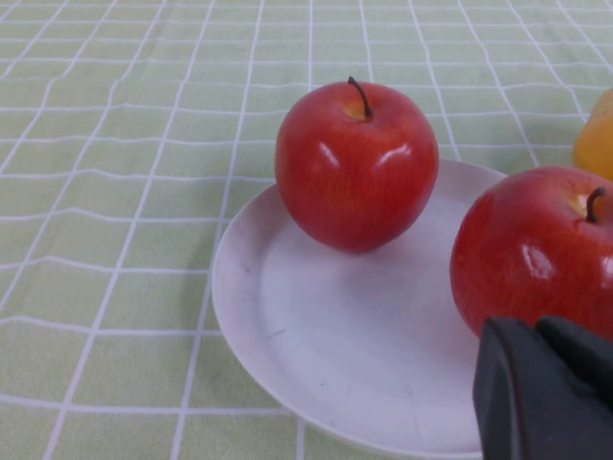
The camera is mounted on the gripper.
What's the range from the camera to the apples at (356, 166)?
Roughly 25.4 centimeters.
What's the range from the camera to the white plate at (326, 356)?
Roughly 25.6 centimeters.
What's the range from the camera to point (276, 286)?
Roughly 28.7 centimeters.
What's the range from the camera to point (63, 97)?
Roughly 43.8 centimeters.
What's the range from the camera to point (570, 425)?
Roughly 7.3 centimeters.
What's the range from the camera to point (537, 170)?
Roughly 23.5 centimeters.
